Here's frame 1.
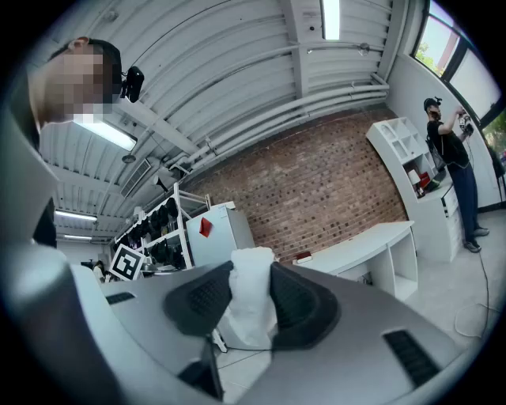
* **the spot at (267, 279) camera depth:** 10 centimetres
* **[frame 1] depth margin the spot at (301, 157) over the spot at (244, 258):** 145 centimetres
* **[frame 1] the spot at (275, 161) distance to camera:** 166 centimetres
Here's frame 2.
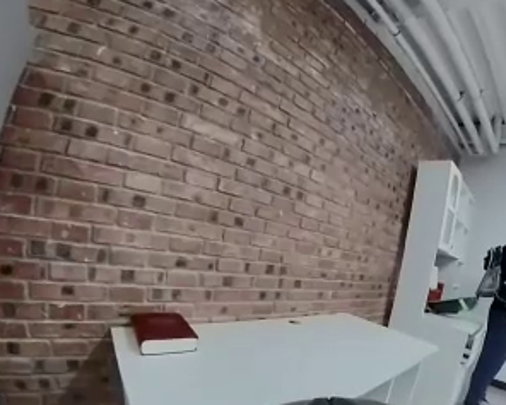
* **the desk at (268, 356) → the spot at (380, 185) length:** 131 centimetres
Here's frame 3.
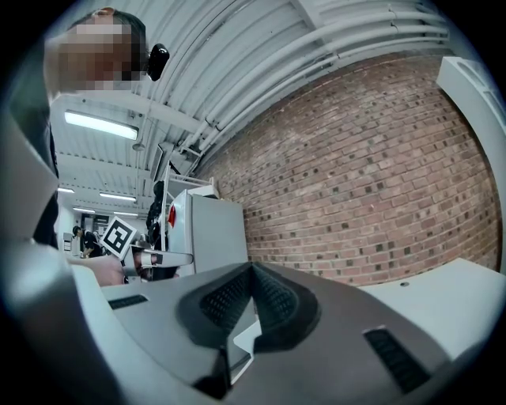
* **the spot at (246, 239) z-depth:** 113 centimetres
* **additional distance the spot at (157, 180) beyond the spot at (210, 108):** 86 centimetres
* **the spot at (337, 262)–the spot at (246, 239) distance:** 80 centimetres
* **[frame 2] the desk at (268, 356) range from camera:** 70 centimetres
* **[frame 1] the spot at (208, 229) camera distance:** 103 centimetres
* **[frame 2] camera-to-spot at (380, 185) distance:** 156 centimetres
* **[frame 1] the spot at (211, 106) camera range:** 134 centimetres
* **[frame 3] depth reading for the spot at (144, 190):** 289 centimetres
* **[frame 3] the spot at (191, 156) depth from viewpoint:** 182 centimetres
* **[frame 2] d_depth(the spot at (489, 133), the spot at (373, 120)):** 39 centimetres
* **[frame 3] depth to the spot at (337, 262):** 62 centimetres
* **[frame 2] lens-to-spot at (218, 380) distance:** 54 centimetres
